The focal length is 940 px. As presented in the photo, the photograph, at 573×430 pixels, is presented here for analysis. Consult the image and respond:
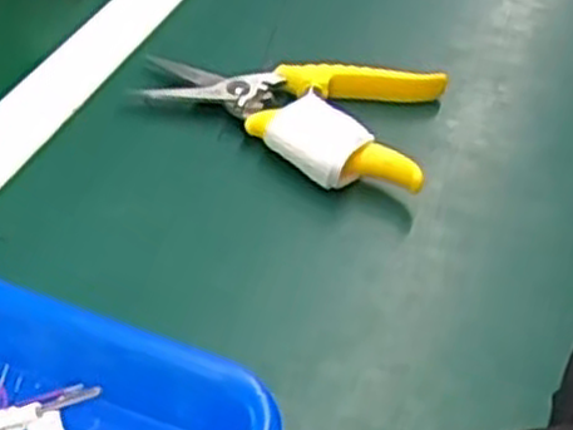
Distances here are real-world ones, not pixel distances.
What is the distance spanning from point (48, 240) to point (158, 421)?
0.121 metres

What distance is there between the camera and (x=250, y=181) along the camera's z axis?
47.3 centimetres

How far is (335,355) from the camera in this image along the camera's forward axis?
38.7 centimetres

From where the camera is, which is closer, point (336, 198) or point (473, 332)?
point (473, 332)

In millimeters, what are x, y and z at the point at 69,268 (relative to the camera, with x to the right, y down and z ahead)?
(-97, 24, 419)

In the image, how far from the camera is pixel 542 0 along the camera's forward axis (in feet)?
2.147

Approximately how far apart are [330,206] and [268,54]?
29.6cm

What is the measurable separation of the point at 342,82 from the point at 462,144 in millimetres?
74

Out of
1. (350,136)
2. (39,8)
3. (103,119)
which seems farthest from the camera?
(39,8)

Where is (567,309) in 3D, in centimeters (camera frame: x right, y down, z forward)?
(12.4, 4.1, 41.2)

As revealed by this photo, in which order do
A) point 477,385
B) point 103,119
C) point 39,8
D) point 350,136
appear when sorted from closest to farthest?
1. point 477,385
2. point 350,136
3. point 103,119
4. point 39,8

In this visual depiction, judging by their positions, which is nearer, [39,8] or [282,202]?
[282,202]

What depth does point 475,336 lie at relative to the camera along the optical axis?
39.9cm

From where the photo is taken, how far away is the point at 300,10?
0.691 meters

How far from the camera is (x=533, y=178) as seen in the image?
1.602 feet

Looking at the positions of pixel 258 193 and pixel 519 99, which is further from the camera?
pixel 519 99

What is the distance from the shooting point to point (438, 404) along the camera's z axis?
1.208ft

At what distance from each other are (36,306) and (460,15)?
377mm

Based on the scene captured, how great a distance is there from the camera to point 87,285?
41.5 centimetres

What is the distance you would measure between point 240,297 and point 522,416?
127 mm

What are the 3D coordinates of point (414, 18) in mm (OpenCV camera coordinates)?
(87, -134, 639)

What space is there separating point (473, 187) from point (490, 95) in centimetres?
9.2

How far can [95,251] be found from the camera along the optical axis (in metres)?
0.426
